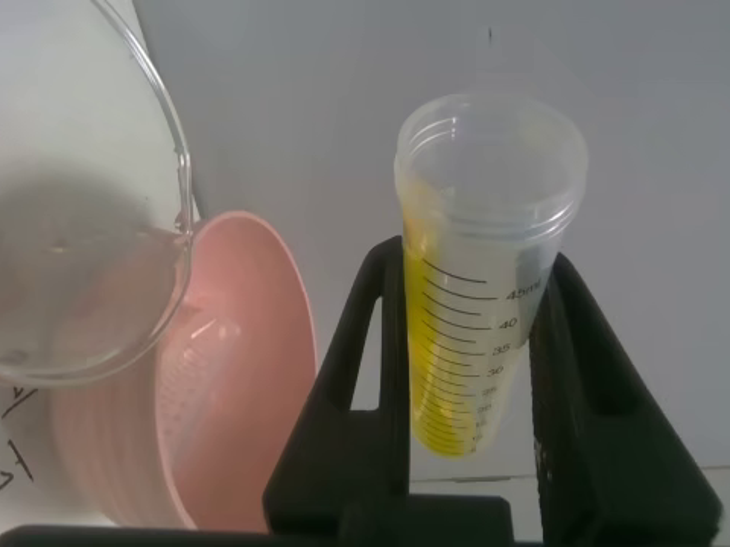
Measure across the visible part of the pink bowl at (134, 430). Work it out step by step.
True span ≈ 13.9 cm
Edges: (110, 516), (306, 298)
Apparent span = √((306 - 110)² + (516 - 298)²) = 293 px
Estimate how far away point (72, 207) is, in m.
0.218
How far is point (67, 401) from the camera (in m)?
0.169
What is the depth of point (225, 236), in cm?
23.8
